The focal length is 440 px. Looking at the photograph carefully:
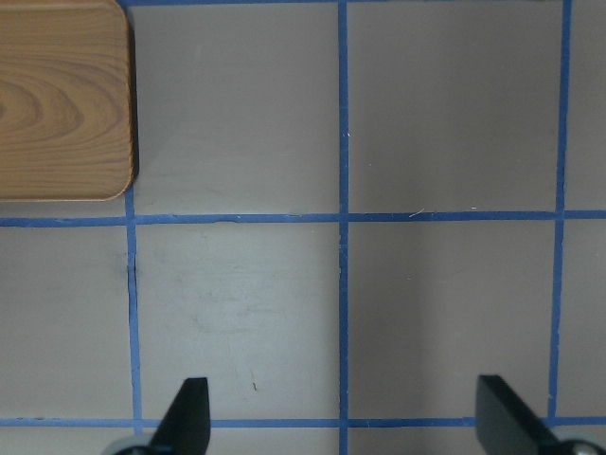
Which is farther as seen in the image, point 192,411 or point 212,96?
point 212,96

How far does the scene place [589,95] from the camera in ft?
1.571

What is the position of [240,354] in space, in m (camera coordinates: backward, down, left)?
(-0.505, 0.147, 0.077)

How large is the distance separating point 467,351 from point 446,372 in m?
0.034

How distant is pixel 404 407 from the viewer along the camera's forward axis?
0.507 metres

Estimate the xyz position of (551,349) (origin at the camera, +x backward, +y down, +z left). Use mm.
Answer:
(-500, 140, -279)

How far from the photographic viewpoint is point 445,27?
47.5 centimetres

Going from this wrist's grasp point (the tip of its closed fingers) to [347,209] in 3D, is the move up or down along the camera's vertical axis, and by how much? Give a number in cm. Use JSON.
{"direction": "up", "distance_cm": 7.7}

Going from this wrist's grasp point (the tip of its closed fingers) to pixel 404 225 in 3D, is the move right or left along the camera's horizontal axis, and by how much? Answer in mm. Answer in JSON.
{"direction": "right", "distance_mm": 98}

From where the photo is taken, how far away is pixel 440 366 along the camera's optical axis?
0.503 m

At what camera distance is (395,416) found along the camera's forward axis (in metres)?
0.508

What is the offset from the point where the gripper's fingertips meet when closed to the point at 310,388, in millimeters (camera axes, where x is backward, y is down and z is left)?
(-346, 128, 9)

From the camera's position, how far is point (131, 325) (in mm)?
504

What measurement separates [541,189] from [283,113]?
29.8cm

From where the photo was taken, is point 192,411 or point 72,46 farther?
point 72,46

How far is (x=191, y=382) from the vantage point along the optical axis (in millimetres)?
141

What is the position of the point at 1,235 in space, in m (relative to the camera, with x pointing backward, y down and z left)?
(-0.499, 0.010, 0.350)

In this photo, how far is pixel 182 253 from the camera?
497 millimetres

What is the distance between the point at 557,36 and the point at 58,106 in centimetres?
55.3

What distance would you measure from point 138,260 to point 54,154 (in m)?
0.149

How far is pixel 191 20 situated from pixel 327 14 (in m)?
0.148

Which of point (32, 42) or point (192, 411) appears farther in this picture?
point (32, 42)

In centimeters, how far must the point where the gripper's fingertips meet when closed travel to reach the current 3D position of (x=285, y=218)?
34.1

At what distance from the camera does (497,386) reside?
5.31 inches

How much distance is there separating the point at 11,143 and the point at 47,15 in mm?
146
